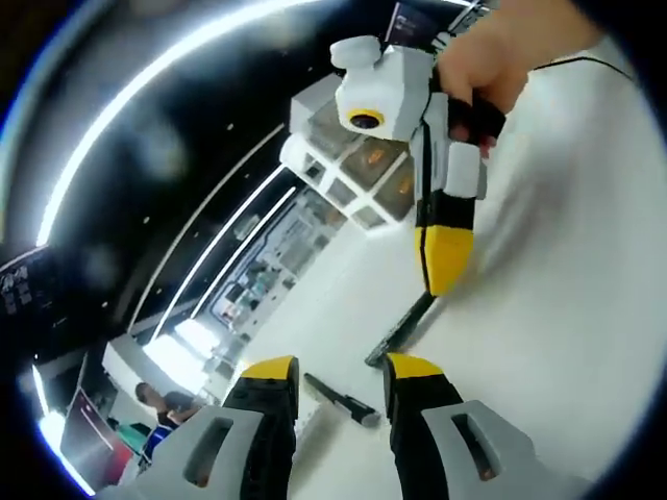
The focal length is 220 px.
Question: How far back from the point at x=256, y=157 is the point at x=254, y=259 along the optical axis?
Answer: Looks like 4.8 feet.

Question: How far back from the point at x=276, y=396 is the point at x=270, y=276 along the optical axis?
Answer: Looks like 16.2 feet.

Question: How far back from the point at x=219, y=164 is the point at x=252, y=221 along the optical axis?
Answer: Looks like 5.8 feet.

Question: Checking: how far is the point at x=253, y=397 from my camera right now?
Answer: Its depth is about 0.2 feet.

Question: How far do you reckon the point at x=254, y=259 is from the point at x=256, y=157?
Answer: Best guess: 7.9 feet.

